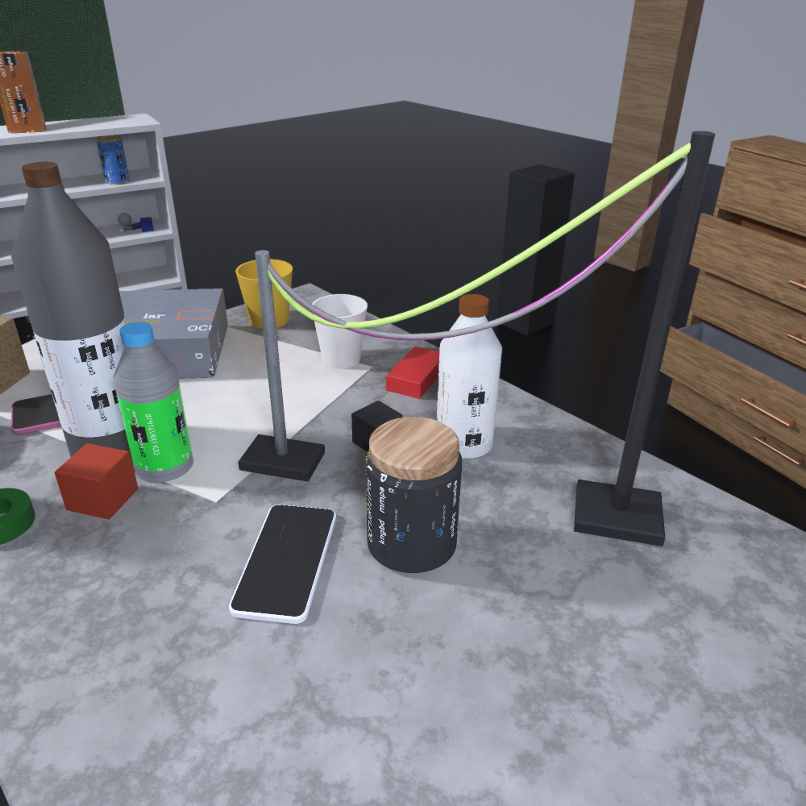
More than 2 m between the camera and the cup at x=340, y=340? Write 1 for yes and 0 for no.
0
What's nearer the camera in this picture, the spot at pixel x=346, y=324 or the spot at pixel x=213, y=652?
the spot at pixel x=213, y=652
What distance is there between the cup at x=340, y=340 and the bottle at x=72, y=309?
0.347 m
For this image, is the camera closer to the spot at pixel x=611, y=154 or not, when compared with the jar at x=413, y=494? Write 1 for yes and 0 for no.
0
Distance of the bottle at x=72, y=309 from the lens?
0.684 m
quick check: the spot at pixel x=95, y=786 or the spot at pixel x=354, y=359 closer to cam?
the spot at pixel x=95, y=786
Estimate the camera's range to the spot at pixel x=386, y=337.
0.674 m
